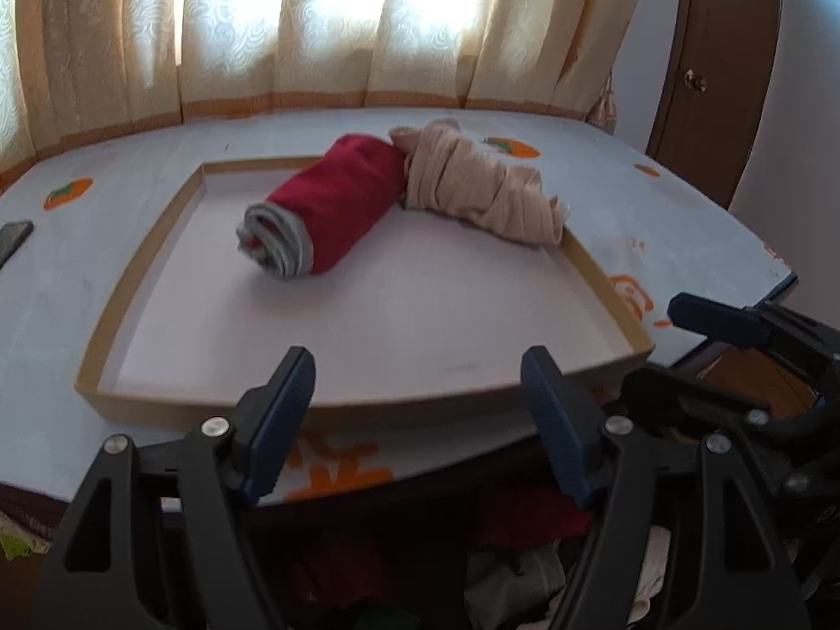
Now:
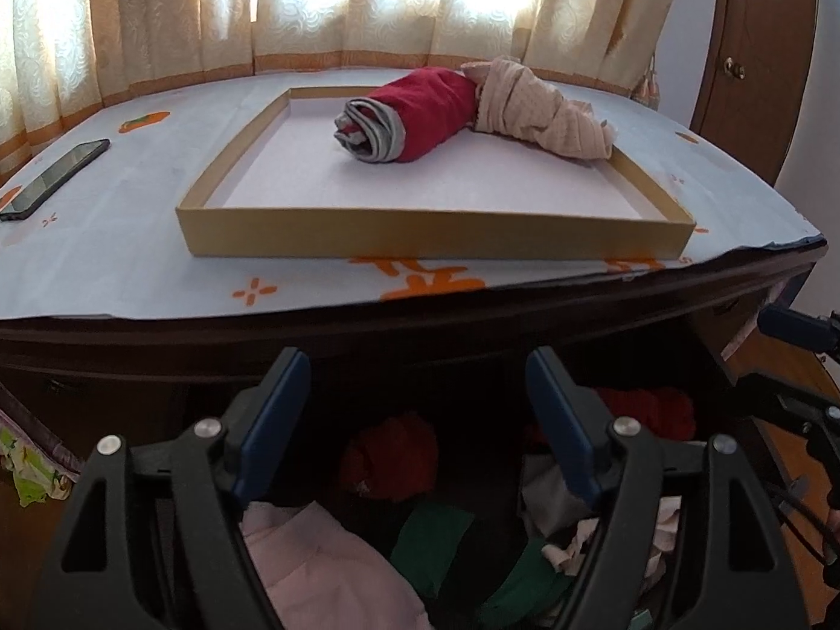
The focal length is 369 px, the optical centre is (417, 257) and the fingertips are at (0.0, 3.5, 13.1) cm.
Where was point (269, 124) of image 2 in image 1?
[177, 219]
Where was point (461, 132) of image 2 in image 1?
[388, 212]
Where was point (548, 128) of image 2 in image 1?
[487, 212]
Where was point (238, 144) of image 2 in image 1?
[139, 262]
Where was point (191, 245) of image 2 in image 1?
[98, 410]
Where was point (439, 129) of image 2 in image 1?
[358, 225]
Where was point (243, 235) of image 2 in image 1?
[143, 411]
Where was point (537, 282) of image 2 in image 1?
[451, 464]
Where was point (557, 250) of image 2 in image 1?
[483, 407]
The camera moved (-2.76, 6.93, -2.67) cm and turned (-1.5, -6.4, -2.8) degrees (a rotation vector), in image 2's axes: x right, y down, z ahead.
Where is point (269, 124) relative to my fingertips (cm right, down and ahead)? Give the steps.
In image 1: (177, 219)
Lens distortion: too large to triangulate
Estimated depth ≈ 28.5 cm
Right of the camera ≈ -12.8 cm
Down from the camera ≈ -11.5 cm
Offset = (right, down, depth) - fingertips = (-12.8, -11.5, 28.5) - (0.0, 3.5, 13.1) = (-12.8, -15.0, 15.4) cm
Between the fingers? no
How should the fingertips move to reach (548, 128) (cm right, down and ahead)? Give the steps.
In image 1: (487, 212)
Lens distortion: too large to triangulate
Estimated depth ≈ 27.5 cm
Right of the camera ≈ 10.8 cm
Down from the camera ≈ -10.5 cm
Offset = (right, down, depth) - fingertips = (10.8, -10.5, 27.5) - (0.0, 3.5, 13.1) = (10.8, -14.0, 14.4) cm
Between the fingers? no
